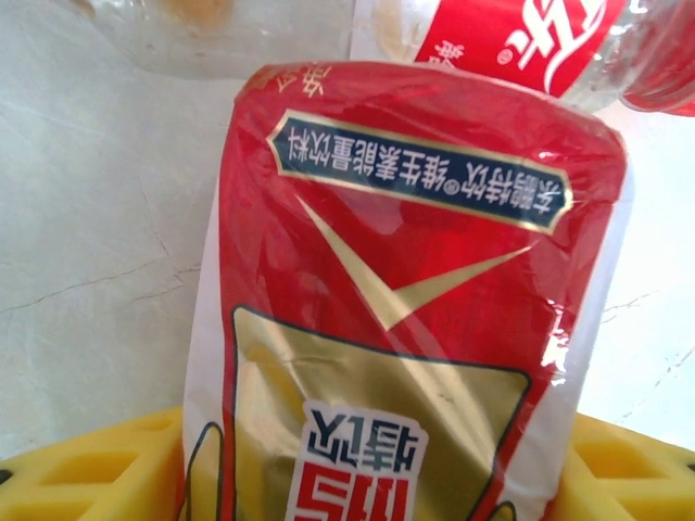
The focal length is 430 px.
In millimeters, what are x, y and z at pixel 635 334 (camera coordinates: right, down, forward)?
(104, 26, 148)

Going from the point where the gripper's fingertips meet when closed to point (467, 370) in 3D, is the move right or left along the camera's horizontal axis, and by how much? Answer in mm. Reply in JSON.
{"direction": "right", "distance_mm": 16}

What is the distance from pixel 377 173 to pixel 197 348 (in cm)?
3.8

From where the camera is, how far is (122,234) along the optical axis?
10.5 centimetres

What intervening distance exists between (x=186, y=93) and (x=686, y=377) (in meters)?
0.194

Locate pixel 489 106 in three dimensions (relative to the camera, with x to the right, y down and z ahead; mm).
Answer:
(20, -21, 58)

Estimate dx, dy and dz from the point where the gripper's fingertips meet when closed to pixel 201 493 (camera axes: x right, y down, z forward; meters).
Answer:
(-0.022, 0.000, -0.029)

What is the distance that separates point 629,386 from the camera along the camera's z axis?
5.90 inches

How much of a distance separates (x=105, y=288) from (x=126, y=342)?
0.048 ft

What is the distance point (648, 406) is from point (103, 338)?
181 mm

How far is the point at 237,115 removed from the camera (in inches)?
2.39

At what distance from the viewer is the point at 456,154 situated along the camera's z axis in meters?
0.057

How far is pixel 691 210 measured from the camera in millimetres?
149

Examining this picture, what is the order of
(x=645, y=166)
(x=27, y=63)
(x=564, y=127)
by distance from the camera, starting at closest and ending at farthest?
1. (x=564, y=127)
2. (x=27, y=63)
3. (x=645, y=166)

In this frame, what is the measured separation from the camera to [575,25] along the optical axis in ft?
0.215

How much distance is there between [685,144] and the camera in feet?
0.480

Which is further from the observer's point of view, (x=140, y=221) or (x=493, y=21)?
(x=140, y=221)

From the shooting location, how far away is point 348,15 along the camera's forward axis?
11.4 cm

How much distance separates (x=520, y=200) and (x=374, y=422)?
0.036 meters

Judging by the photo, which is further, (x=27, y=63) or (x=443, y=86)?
(x=27, y=63)

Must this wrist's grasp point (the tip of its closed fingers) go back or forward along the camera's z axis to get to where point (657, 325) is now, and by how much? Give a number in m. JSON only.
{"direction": "forward", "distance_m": 0.058}

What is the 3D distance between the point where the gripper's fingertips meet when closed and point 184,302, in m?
0.051

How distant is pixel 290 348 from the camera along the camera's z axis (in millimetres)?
60

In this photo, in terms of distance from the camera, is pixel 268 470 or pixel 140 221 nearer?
pixel 268 470

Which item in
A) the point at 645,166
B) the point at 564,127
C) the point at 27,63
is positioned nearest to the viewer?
the point at 564,127

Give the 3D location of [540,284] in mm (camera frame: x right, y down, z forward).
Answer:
(27, 3, 57)

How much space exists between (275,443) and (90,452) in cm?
3.1
